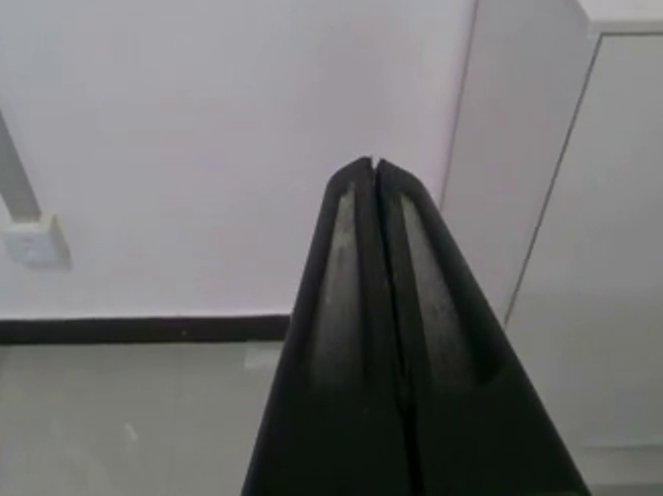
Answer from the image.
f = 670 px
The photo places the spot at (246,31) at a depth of sixty-two centimetres.
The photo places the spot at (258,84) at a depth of sixty-seven centimetres.
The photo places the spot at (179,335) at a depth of ninety-five centimetres.
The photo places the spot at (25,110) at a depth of sixty-seven centimetres.
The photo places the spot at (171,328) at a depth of ninety-four centimetres.
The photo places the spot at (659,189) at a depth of forty-seven centimetres.
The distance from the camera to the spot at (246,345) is ninety-seven centimetres.
